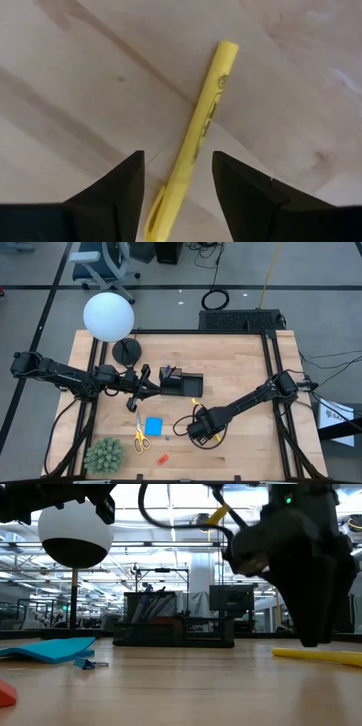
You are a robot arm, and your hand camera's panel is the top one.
The yellow pen seen at (199, 137) sits 1.6 centimeters from the gripper's fingertips.
